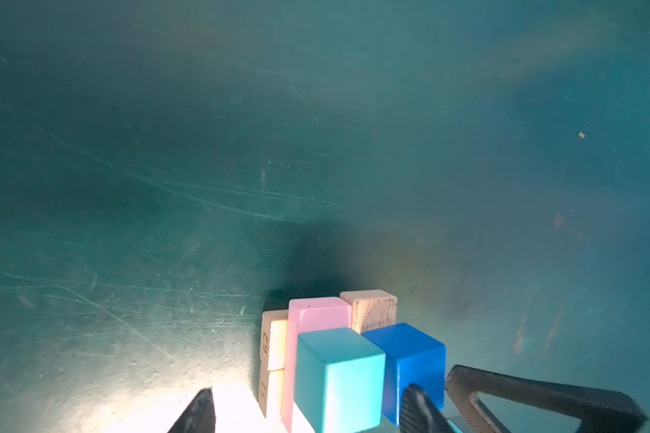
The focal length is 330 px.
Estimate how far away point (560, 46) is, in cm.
27.0
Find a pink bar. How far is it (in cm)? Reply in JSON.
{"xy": [315, 314], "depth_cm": 16.1}
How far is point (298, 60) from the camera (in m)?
0.17
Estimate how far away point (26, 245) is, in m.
0.13
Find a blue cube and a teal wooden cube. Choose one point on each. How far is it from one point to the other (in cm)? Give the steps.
Blue cube: at (413, 350), depth ≈ 15.2 cm
Teal wooden cube: at (341, 363), depth ≈ 13.4 cm
Difference across the image ≈ 3.5 cm
Depth difference = 15.2 - 13.4 = 1.8 cm
Straight-line distance = √(difference across the image² + depth difference²) = √(3.5² + 1.8²) = 3.9 cm
